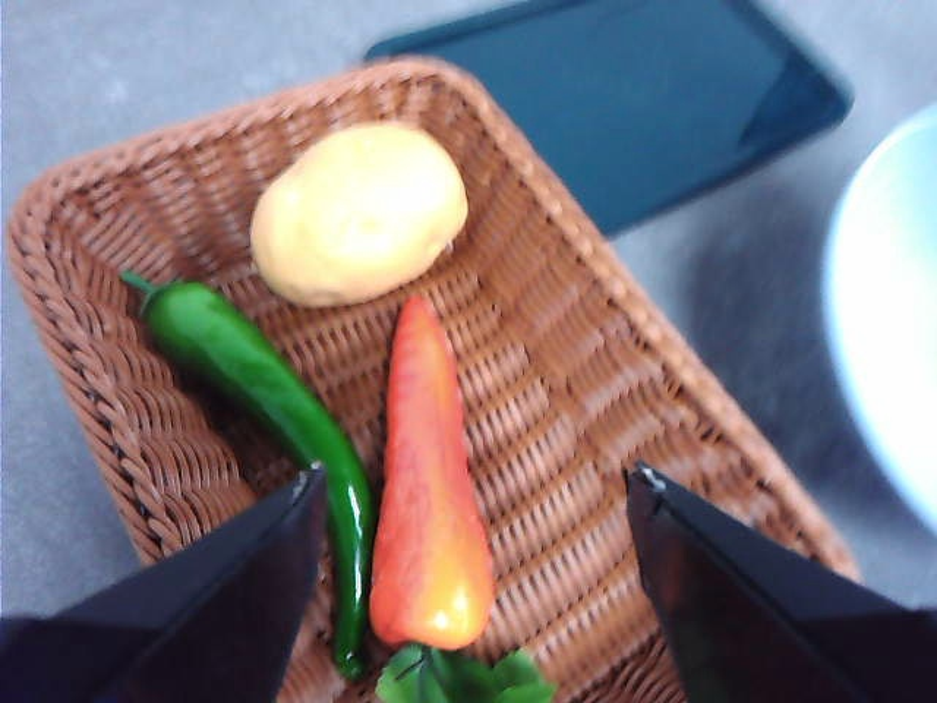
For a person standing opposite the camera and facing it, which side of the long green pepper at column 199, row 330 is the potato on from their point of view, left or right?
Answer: Left
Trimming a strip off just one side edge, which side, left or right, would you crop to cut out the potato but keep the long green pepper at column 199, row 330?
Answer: Right
